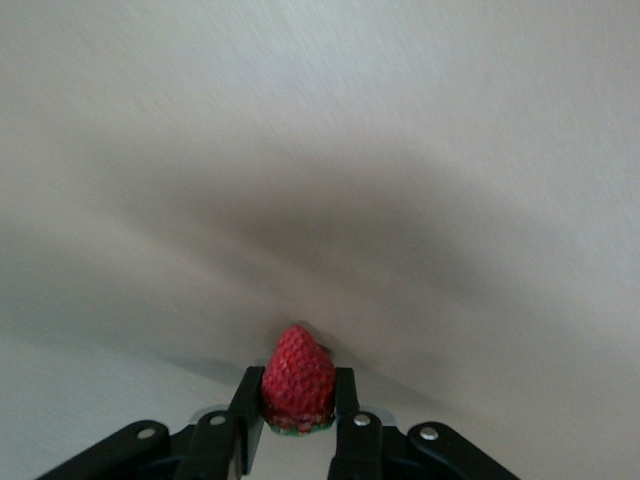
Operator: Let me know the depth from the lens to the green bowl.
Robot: There isn't a green bowl in this view.
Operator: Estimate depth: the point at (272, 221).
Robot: Around 14.1 cm.
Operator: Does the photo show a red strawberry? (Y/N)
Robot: Y
